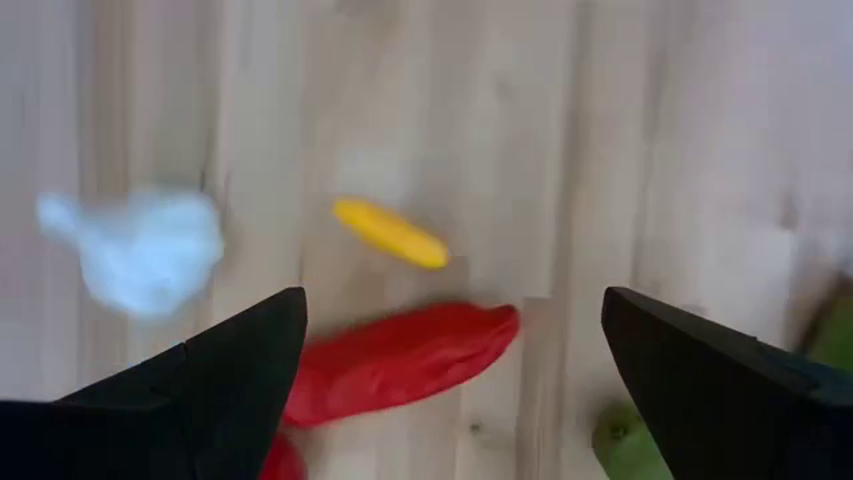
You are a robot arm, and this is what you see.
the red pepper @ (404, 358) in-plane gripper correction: left by 2 cm and down by 7 cm
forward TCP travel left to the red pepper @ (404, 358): 7 cm
